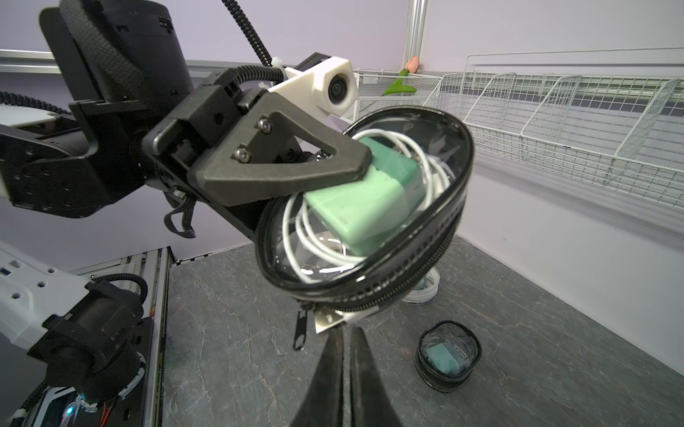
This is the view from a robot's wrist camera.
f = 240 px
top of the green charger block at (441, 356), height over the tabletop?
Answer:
35 millimeters.
